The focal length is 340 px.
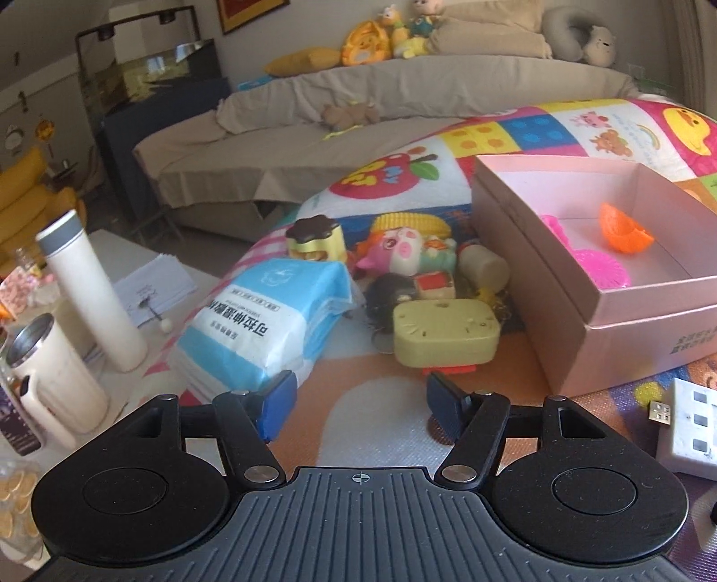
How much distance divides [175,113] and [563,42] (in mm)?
2194

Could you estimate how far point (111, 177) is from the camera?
1.728 meters

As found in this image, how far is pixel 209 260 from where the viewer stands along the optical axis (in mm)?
1441

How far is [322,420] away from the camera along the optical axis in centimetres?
16.5

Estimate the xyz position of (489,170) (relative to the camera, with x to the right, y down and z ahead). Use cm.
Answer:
(9.6, -9.2, 22.2)

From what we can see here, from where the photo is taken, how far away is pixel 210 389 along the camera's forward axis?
6.20 inches

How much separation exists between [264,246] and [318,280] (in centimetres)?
15.9

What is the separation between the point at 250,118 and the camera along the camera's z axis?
1.771 m

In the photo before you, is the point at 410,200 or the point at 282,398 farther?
the point at 410,200

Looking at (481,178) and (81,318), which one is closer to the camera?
(481,178)

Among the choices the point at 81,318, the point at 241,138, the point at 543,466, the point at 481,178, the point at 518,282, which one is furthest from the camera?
the point at 241,138

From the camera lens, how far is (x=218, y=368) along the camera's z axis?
0.507ft

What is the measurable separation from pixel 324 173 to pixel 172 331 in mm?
664

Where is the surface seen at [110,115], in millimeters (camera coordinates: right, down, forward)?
(-1547, -1121, 1423)

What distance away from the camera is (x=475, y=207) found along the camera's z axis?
10.57 inches

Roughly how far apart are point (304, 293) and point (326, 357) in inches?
1.76

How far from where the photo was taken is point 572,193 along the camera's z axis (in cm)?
26.6

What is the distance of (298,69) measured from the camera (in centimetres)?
143.3

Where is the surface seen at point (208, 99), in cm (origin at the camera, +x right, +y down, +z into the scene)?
(-105.1, -137.3, 188.2)

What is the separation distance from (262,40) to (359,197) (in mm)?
2096

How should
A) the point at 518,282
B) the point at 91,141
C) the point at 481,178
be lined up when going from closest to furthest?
the point at 518,282, the point at 481,178, the point at 91,141

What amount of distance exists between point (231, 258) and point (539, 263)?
4.701 feet
